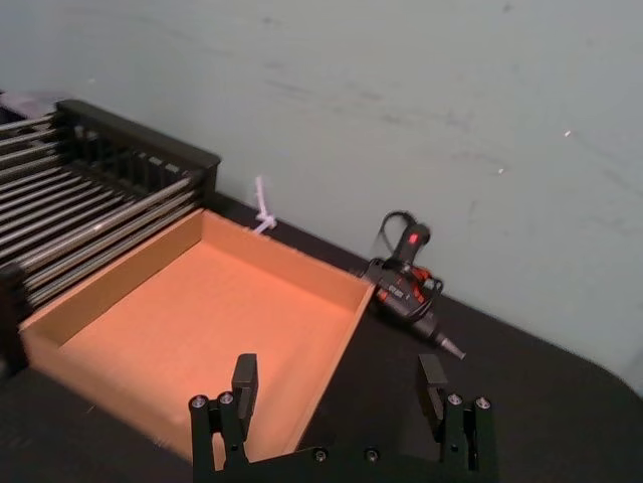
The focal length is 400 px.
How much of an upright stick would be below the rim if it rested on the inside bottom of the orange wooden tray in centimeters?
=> 4 cm
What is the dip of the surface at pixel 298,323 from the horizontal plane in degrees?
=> 1°
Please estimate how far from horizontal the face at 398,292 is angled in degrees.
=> 33°
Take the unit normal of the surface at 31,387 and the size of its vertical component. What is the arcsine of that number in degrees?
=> 90°
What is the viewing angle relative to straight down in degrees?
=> 56°
